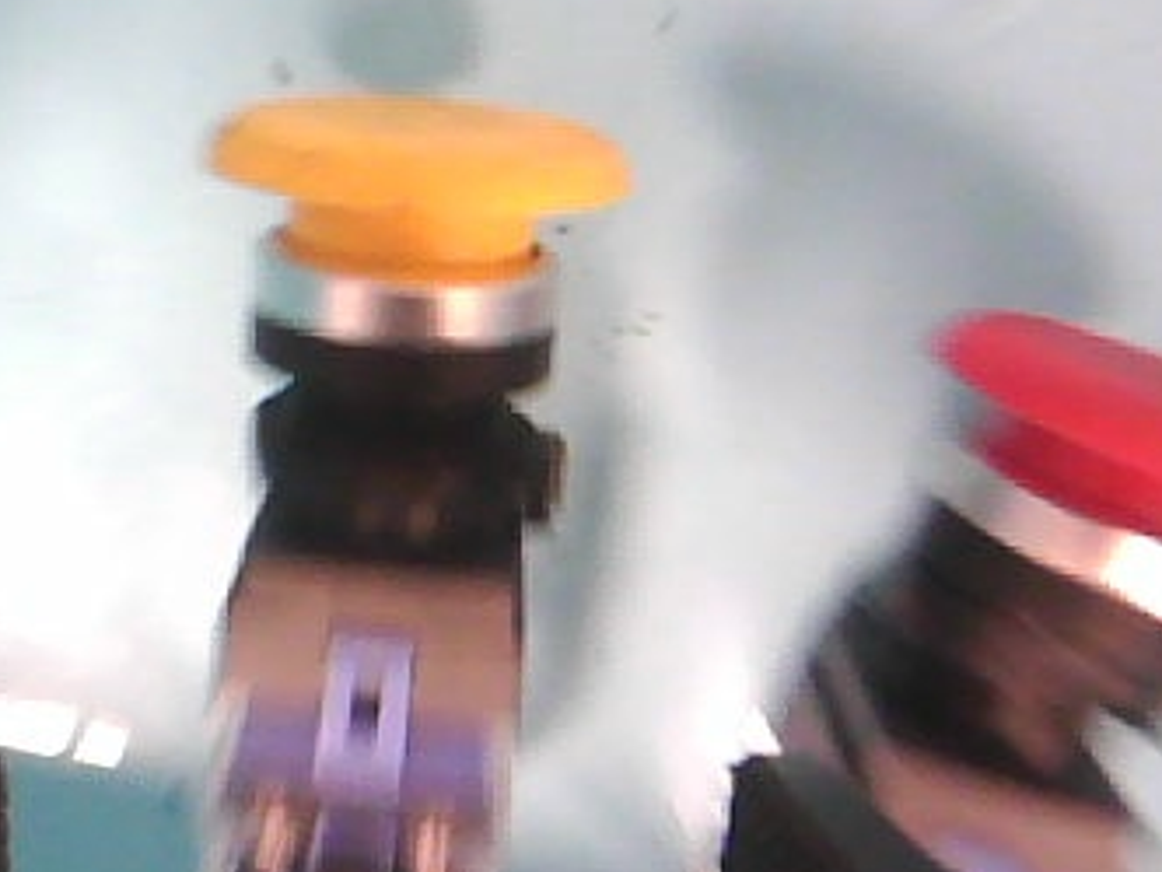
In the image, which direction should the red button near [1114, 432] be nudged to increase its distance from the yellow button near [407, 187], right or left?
right
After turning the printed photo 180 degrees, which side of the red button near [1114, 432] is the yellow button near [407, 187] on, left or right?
right
